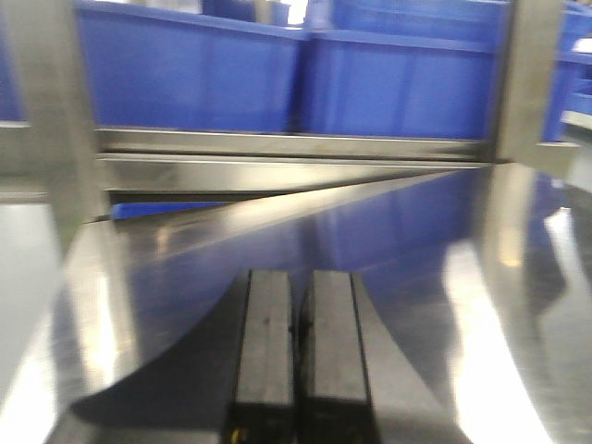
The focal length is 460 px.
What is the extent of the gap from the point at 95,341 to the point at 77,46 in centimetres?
33.5

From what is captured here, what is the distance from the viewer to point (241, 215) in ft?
1.783

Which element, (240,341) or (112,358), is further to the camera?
(112,358)

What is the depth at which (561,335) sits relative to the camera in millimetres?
349

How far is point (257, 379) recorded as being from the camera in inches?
2.90

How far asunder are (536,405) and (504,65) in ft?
1.679

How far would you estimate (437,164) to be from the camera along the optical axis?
0.694 m

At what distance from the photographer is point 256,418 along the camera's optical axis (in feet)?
0.228

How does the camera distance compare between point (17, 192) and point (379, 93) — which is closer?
point (17, 192)

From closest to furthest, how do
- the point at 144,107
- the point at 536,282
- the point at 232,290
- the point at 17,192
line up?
1. the point at 232,290
2. the point at 536,282
3. the point at 17,192
4. the point at 144,107

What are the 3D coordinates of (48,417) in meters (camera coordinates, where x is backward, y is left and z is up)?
(-0.274, 0.147, -0.131)

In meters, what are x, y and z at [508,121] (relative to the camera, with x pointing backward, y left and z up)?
(-0.684, -0.318, 0.117)

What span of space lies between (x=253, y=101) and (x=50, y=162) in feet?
0.968

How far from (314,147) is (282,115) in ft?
0.306

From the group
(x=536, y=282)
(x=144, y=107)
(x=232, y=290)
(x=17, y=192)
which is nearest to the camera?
(x=232, y=290)

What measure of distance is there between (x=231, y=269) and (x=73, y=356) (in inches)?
6.20

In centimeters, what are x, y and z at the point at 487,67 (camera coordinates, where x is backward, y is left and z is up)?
(-70.2, -29.4, 20.3)

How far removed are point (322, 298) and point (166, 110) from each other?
0.586m

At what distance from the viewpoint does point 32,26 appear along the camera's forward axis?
46.0 cm

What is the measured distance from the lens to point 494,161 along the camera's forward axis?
0.710 metres

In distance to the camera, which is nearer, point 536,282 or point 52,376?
point 52,376

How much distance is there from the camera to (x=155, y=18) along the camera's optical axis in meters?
0.585

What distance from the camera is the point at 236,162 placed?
0.607 metres
